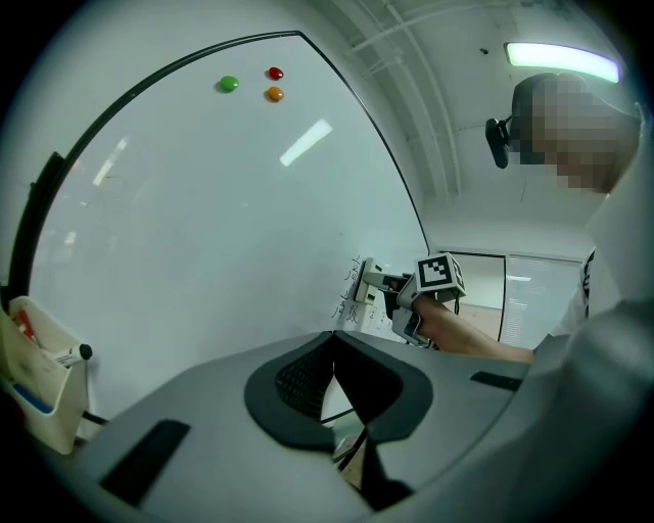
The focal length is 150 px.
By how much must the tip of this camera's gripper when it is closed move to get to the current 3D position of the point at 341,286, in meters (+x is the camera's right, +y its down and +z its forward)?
(0.021, 0.009, 0.221)

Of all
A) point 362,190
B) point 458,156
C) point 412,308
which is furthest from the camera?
point 458,156

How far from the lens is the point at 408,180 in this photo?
1.700 metres

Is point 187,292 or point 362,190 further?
point 362,190

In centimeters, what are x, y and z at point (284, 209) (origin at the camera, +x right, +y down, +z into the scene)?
(-6.7, -7.4, 22.7)

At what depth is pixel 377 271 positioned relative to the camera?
37.0cm

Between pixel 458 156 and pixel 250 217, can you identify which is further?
pixel 458 156

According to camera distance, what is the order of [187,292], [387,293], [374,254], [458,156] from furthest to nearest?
1. [458,156]
2. [374,254]
3. [387,293]
4. [187,292]

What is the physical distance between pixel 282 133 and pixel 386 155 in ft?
1.300

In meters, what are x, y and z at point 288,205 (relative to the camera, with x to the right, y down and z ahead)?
(-0.062, -0.082, 0.231)

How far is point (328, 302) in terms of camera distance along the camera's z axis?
0.306m

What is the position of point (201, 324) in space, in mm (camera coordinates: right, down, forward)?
(-159, 84, 154)

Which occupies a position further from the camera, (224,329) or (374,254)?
(374,254)

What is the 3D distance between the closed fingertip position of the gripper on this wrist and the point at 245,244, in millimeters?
160

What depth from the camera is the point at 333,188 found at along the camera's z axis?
0.295 m

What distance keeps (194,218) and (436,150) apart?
7.550ft

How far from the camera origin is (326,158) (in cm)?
27.5

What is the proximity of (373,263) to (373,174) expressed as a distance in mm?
252

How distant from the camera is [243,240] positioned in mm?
189

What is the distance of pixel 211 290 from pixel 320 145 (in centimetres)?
30.7

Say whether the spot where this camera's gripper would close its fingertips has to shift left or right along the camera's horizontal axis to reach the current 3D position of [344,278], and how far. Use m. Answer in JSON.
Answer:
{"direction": "right", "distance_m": 0.028}

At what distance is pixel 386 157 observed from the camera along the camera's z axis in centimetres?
45.2

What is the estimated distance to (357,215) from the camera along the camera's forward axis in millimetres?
353

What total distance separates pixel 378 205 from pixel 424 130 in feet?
6.365

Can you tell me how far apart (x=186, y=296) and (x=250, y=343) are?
0.113 metres

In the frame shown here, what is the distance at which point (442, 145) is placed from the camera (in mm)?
1516

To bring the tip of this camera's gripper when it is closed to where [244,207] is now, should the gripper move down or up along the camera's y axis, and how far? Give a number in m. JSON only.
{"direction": "up", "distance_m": 0.120}
